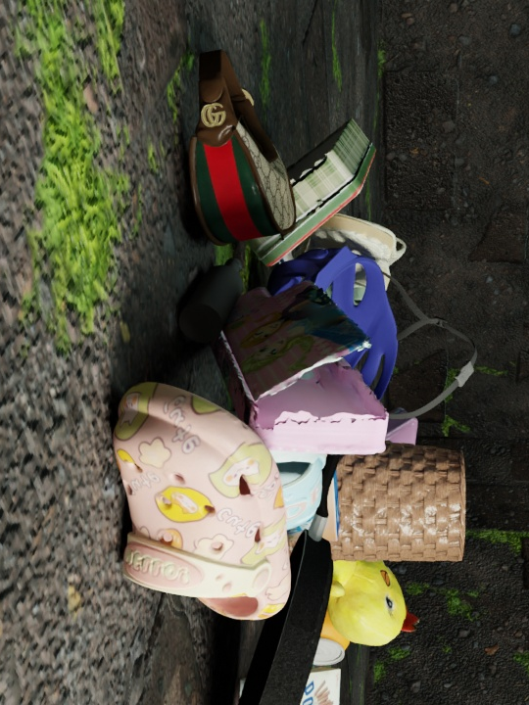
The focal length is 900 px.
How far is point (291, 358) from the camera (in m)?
0.56
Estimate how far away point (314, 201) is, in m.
0.82
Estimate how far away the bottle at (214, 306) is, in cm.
65.9
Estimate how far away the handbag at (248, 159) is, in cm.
66.8
